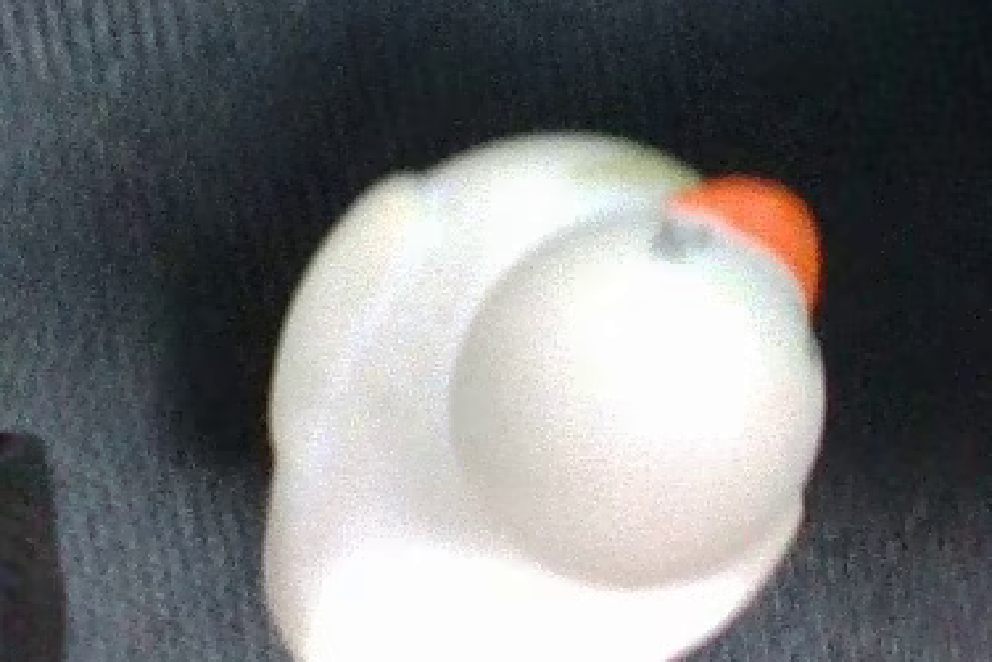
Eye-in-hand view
- Robot, is the white duck toy under 4 cm from your finger tips? Answer yes or no.
- yes
